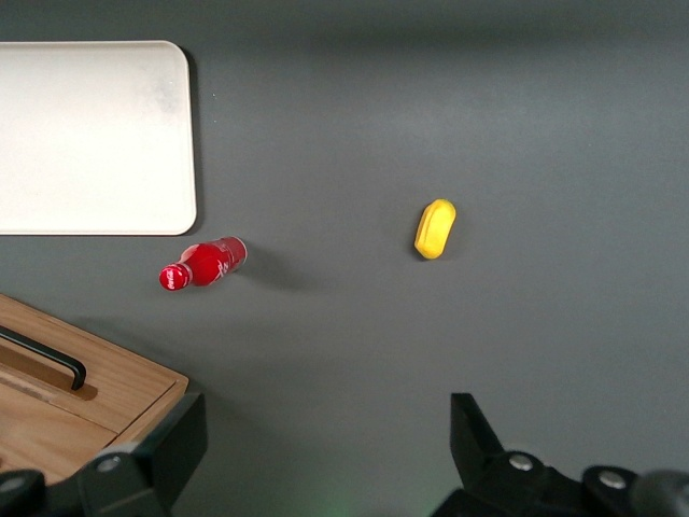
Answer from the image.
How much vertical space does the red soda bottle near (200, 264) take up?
0.173 metres

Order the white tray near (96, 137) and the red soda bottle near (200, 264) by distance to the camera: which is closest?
The red soda bottle

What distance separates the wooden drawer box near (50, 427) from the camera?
0.484 metres

